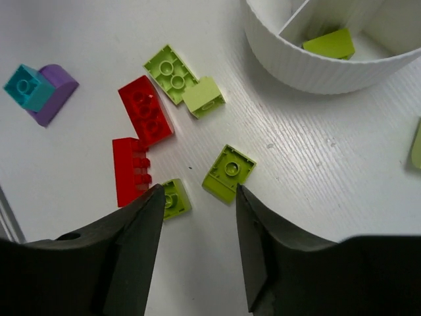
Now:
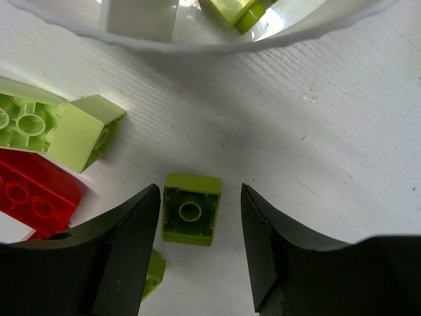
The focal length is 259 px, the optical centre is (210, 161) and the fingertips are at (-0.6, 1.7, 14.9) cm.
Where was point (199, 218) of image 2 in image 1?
[235, 175]
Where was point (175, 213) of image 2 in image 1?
[222, 165]
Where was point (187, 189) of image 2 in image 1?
[238, 151]
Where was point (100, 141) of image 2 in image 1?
[206, 106]
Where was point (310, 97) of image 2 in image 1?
[331, 142]
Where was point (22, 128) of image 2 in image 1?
[172, 81]
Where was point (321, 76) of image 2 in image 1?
[342, 133]
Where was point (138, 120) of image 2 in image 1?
[228, 110]
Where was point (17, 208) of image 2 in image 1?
[138, 120]
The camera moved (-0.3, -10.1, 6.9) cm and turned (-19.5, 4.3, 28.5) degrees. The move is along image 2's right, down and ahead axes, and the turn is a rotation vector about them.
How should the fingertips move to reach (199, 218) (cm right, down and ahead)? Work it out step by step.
Match in image 1: (235, 175)
Lens distortion: small
With the camera's turn undone = (235, 175) rotated by (19.5, -4.3, -28.5) degrees = (198, 79)
Shift in y = 79 - 218 = -139 px
Pixels from centre = 79 - 161 = -82 px
Depth = (focal length * move down - pixels from centre * move ahead) / shift = (259 * (-10.1) - (-82) * 6.9) / (-139) = (-2615.9 - (-565.8)) / (-139) = -2050.1 / (-139) = 14.7 cm
Right of the camera = (x - centre x) * depth / focal length = (199 - 210) * 14.7 / 259 = -0.6 cm
Down from the camera = (y - centre y) * depth / focal length = (218 - 161) * 14.7 / 259 = 3.2 cm
From the fingertips = (right, down, depth) - fingertips = (-0.6, 3.2, 14.7) - (-0.6, 1.7, 14.9) = (0.0, 1.5, -0.2) cm
Between the fingers? yes
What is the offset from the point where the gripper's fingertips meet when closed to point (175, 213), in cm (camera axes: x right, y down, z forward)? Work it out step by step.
Match in image 1: (222, 165)
Lens distortion: small
With the camera's turn undone = (222, 165) rotated by (19.5, -4.3, -28.5) degrees = (181, 76)
Shift in y = 76 - 213 = -137 px
Pixels from centre = 76 - 161 = -85 px
Depth = (focal length * move down - pixels from centre * move ahead) / shift = (259 * (-10.1) - (-85) * 6.9) / (-137) = (-2615.9 - (-586.5)) / (-137) = -2029.4 / (-137) = 14.8 cm
Right of the camera = (x - centre x) * depth / focal length = (175 - 210) * 14.8 / 259 = -2.0 cm
Down from the camera = (y - centre y) * depth / focal length = (213 - 161) * 14.8 / 259 = 3.0 cm
From the fingertips = (right, down, depth) - fingertips = (-2.0, 3.0, 14.8) - (-0.6, 1.7, 14.9) = (-1.4, 1.3, -0.1) cm
Between the fingers? yes
